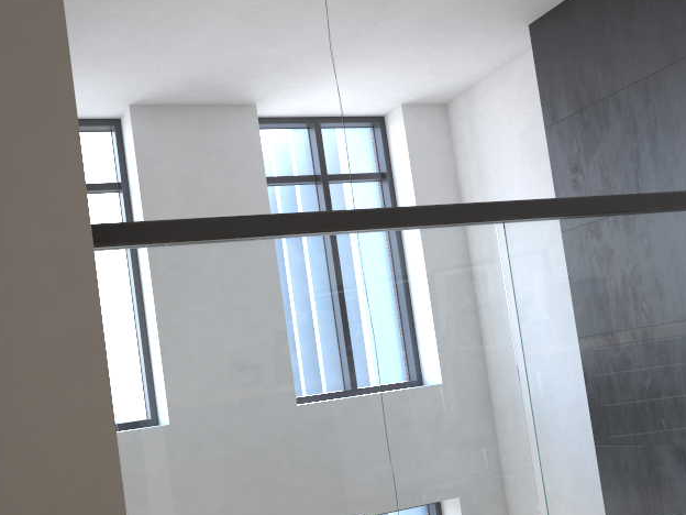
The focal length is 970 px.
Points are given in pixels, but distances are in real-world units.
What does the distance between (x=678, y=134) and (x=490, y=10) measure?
5.27ft

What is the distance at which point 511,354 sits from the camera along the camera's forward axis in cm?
241

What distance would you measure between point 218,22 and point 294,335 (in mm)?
4272

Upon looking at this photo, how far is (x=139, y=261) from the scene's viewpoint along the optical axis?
209 cm

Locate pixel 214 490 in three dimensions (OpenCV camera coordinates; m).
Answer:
(-0.27, 0.49, 2.07)

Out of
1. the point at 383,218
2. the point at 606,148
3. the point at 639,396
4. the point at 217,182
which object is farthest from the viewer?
the point at 217,182

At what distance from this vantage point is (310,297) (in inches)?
87.7

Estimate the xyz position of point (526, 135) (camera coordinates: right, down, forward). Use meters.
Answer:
(1.41, -0.93, 7.51)

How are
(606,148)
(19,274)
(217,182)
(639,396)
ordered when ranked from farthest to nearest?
1. (217,182)
2. (606,148)
3. (639,396)
4. (19,274)

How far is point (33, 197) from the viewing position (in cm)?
194

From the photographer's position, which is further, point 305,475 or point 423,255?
point 423,255

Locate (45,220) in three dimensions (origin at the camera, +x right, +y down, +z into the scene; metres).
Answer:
(-0.58, -0.07, 1.94)

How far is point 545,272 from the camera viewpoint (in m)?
2.49

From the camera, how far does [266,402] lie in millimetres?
2144

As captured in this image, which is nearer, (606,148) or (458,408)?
(458,408)

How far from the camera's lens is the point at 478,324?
94.1 inches

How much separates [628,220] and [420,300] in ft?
2.26

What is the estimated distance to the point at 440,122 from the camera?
8.51m

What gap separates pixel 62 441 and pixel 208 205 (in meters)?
5.75

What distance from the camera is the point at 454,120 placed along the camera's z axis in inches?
333

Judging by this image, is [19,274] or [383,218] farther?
[383,218]

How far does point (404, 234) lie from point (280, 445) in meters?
0.59

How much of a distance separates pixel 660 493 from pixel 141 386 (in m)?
1.39
